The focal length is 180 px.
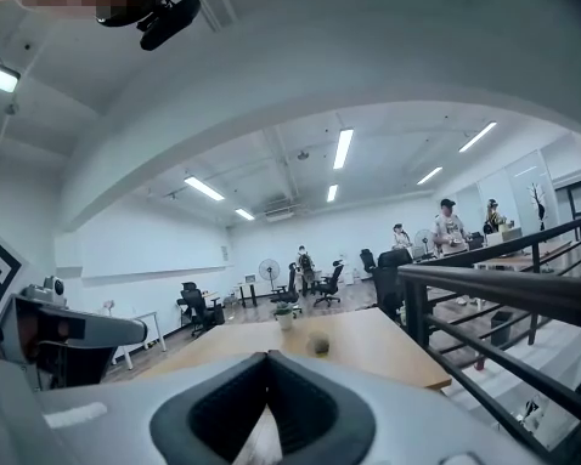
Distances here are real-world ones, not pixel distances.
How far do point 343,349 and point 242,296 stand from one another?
5.153 meters

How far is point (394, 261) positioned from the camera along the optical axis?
1.779 m

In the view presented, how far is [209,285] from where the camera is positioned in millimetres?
4845

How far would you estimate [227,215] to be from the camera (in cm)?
602.1

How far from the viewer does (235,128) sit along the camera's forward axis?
46.51 inches

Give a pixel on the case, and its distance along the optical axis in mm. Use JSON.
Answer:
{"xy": [320, 345], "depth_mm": 675}

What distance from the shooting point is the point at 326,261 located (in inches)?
243.71

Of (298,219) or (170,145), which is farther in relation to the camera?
(298,219)

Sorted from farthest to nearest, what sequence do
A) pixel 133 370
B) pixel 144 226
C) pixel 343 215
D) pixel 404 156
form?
pixel 343 215, pixel 404 156, pixel 144 226, pixel 133 370

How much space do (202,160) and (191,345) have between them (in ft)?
10.995

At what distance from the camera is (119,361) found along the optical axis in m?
1.743

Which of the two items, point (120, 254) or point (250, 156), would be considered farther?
point (250, 156)

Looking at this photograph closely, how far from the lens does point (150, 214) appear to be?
3.326 m

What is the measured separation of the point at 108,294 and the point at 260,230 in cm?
497.0

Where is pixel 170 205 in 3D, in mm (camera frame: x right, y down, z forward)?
(-2969, -754, 4031)

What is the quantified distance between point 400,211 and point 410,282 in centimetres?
637.5

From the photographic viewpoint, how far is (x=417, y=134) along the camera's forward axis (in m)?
3.951

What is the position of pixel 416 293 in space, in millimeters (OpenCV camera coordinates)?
(642, 284, 808)
